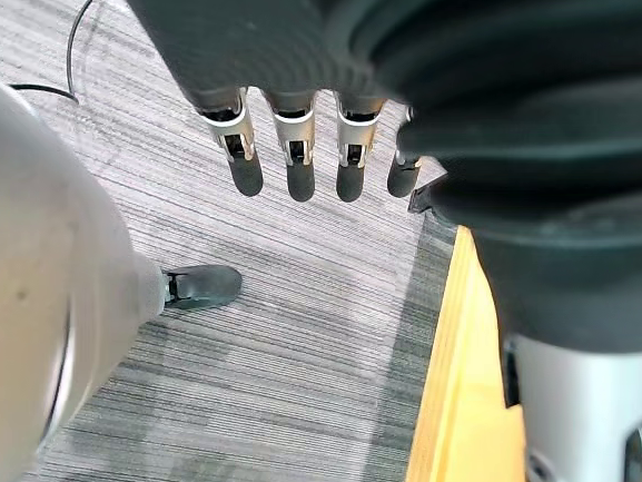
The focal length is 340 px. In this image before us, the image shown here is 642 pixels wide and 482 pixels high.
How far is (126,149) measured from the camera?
0.532 metres

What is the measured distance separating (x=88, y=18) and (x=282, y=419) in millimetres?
705

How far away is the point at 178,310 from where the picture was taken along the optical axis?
0.519 meters

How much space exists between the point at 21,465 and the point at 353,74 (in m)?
0.171

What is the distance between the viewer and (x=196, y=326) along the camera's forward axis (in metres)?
0.522

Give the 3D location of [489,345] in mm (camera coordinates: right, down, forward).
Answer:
(229, 143, 447)

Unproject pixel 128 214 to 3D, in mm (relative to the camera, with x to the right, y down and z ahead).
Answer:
(-289, -40, 517)

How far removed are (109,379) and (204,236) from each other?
0.238 m

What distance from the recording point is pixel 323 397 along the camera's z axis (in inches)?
22.25

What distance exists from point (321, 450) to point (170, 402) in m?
0.252

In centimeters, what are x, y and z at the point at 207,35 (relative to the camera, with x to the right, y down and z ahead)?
(-2.2, -4.1, 6.8)

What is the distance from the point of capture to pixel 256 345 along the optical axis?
1.789 ft

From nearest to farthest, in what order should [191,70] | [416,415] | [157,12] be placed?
[157,12] → [191,70] → [416,415]

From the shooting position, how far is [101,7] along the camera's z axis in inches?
21.99

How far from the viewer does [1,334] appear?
102 millimetres

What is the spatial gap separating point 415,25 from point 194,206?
546mm

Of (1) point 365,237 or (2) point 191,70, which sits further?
(1) point 365,237

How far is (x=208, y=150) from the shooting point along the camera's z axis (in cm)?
57.6

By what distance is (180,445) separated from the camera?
1.605 feet

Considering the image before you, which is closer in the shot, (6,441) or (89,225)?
(6,441)

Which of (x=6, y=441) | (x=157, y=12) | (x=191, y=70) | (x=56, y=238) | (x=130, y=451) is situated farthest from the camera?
(x=130, y=451)

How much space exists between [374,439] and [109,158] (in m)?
0.630

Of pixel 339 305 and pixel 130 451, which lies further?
pixel 339 305
